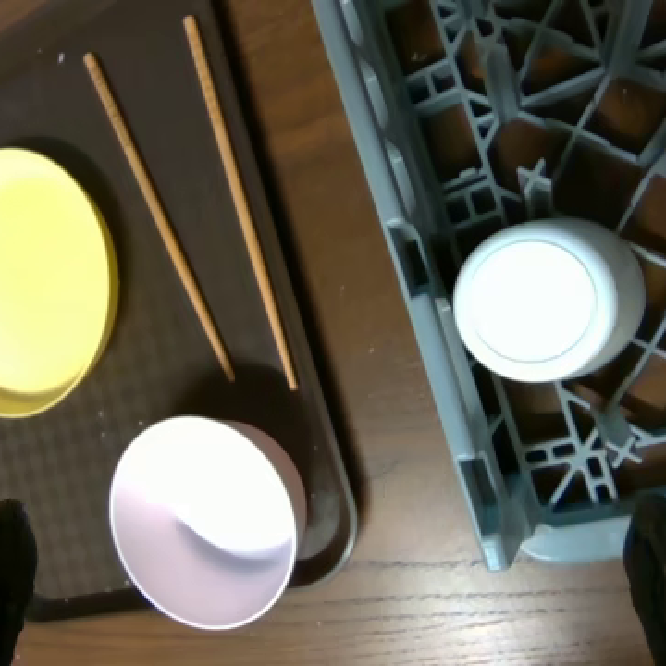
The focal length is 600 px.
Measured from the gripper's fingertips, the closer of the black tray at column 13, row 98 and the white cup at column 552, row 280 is the white cup.
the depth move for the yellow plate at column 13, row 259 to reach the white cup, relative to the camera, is closer
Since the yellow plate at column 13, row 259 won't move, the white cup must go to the left in the image to meet it.
